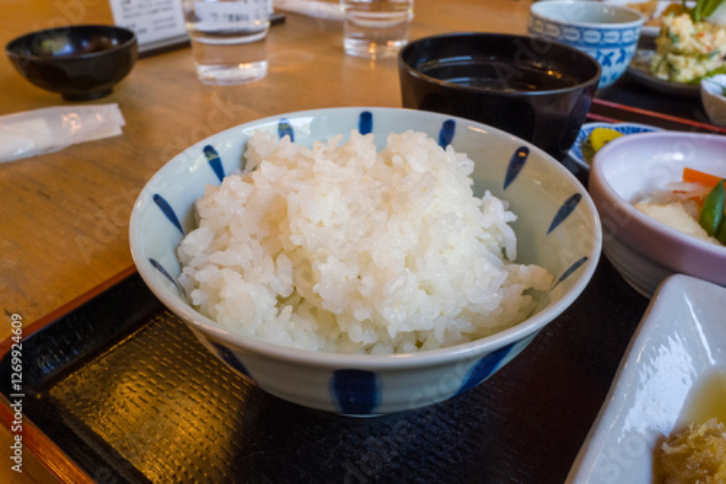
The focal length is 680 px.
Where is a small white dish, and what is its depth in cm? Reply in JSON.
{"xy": [593, 125], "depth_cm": 35.1}
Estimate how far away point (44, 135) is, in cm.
36.3
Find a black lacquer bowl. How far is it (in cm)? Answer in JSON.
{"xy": [503, 83], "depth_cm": 34.7}
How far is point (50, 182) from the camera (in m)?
0.338
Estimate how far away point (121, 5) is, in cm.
47.8
